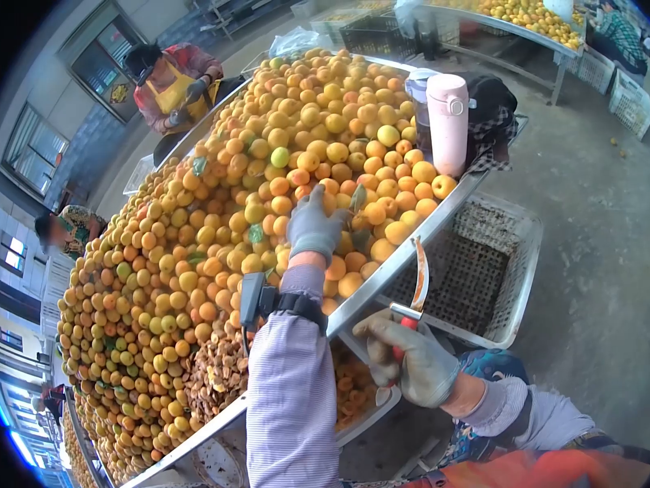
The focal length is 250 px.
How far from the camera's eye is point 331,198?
460mm

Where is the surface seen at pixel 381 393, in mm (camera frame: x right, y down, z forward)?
(66, 182, 258)

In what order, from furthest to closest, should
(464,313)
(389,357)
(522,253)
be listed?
(464,313) > (522,253) > (389,357)

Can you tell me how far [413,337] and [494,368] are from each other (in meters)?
0.189

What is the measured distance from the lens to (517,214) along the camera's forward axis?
1.620 feet

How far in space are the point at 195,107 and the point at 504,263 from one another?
1.529 metres

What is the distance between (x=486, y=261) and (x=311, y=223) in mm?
664

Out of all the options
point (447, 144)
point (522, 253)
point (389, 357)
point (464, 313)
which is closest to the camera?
point (389, 357)

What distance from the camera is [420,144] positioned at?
0.459 m

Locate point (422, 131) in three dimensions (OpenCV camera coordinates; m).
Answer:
(0.186, -0.222, 0.425)

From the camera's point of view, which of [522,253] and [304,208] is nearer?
[304,208]

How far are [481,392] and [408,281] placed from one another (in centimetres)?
60.2

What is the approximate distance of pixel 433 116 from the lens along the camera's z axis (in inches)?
12.74

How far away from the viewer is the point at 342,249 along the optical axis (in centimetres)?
43.4

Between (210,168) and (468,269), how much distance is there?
2.714 feet

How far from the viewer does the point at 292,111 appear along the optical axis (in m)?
0.578

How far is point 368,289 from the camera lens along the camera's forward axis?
1.229 ft

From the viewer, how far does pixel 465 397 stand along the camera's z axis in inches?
7.76

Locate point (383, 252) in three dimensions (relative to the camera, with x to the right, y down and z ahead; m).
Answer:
(0.095, 0.014, 0.402)

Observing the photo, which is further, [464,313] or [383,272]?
[464,313]

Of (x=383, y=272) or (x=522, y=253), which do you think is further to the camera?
(x=522, y=253)

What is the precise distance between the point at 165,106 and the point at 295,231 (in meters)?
1.157

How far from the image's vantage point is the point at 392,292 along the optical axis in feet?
2.601
